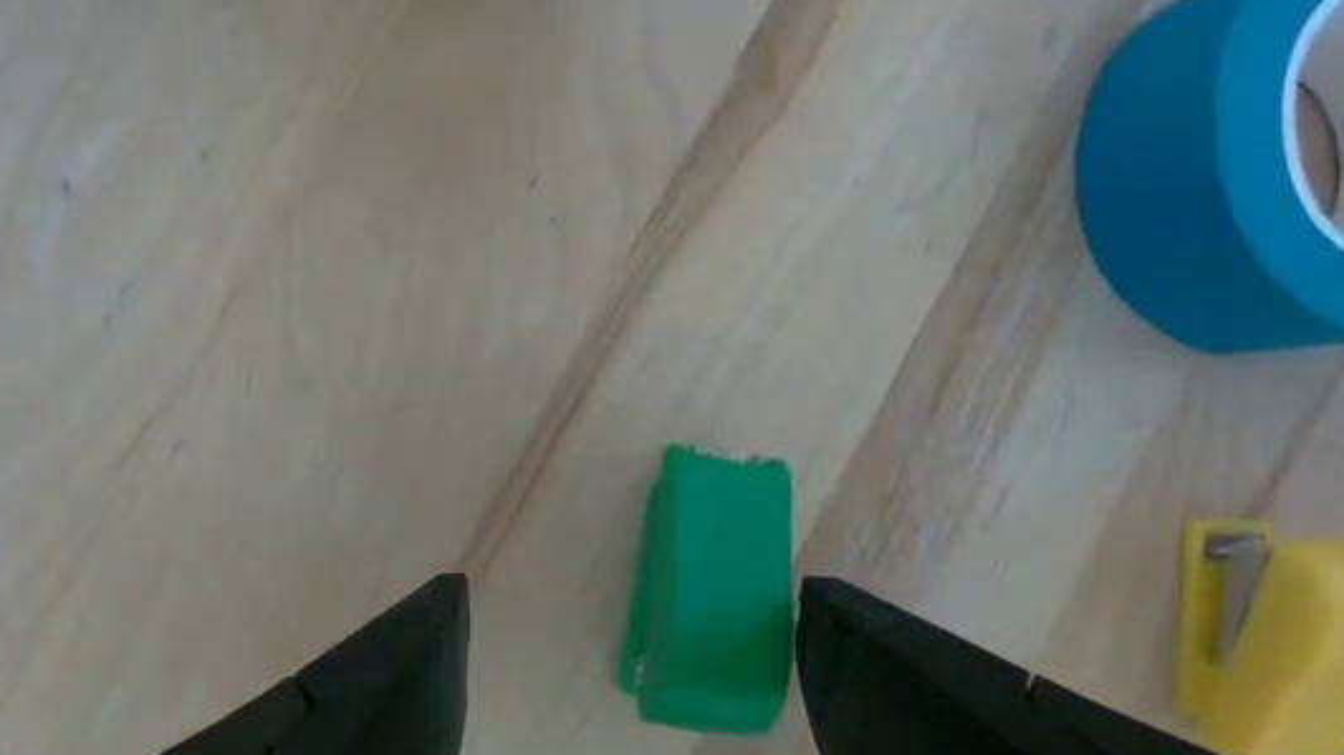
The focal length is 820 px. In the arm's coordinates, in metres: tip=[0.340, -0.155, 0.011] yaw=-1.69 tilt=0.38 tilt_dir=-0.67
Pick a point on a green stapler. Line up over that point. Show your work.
Green stapler: pixel (713, 597)
Spot straight below the gripper: (596, 579)
Offset right in the image ≈ 0.010 m
Offset up in the image ≈ 0.000 m
Image right, in the arm's axes = (cos(yaw), sin(yaw)) = (cos(-1.69), sin(-1.69)) = (-0.119, -0.993)
Image up, in the arm's axes = (-sin(yaw), cos(yaw)) = (0.993, -0.119)
Move = offset right * image right + offset up * image up = 0.010 * (-0.119, -0.993) + 0.000 * (0.993, -0.119) = (-0.001, -0.010) m
Target = tip + move = (0.340, -0.155) + (-0.001, -0.010) = (0.339, -0.165) m
Length of the move = sqrt((-0.001)^2 + (-0.010)^2) = 0.010 m
Lined up to begin with (within 0.02 m)? 0.010 < 0.02, so yes
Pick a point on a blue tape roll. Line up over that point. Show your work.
Blue tape roll: pixel (1216, 167)
Spot straight below the gripper: (596, 579)
Offset right in the image ≈ 0.083 m
Offset up in the image ≈ 0.059 m
Image right, in the arm's axes = (cos(yaw), sin(yaw)) = (cos(-1.69), sin(-1.69)) = (-0.119, -0.993)
Image up, in the arm's axes = (-sin(yaw), cos(yaw)) = (0.993, -0.119)
Move = offset right * image right + offset up * image up = 0.083 * (-0.119, -0.993) + 0.059 * (0.993, -0.119) = (0.049, -0.089) m
Target = tip + move = (0.340, -0.155) + (0.049, -0.089) = (0.389, -0.244) m
Length of the move = sqrt(0.049^2 + (-0.089)^2) = 0.102 m
Lined up to begin with (within 0.02 m)? 0.102 >= 0.02, so no
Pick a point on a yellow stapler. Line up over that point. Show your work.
Yellow stapler: pixel (1266, 647)
Spot straight below the gripper: (596, 579)
Offset right in the image ≈ 0.100 m
Offset up in the image ≈ -0.011 m
Image right, in the arm's axes = (cos(yaw), sin(yaw)) = (cos(-1.69), sin(-1.69)) = (-0.119, -0.993)
Image up, in the arm's axes = (-sin(yaw), cos(yaw)) = (0.993, -0.119)
Move = offset right * image right + offset up * image up = 0.100 * (-0.119, -0.993) + (-0.011) * (0.993, -0.119) = (-0.023, -0.098) m
Target = tip + move = (0.340, -0.155) + (-0.023, -0.098) = (0.317, -0.253) m
Length of the move = sqrt((-0.023)^2 + (-0.098)^2) = 0.101 m
Lined up to begin with (within 0.02 m)? 0.101 >= 0.02, so no
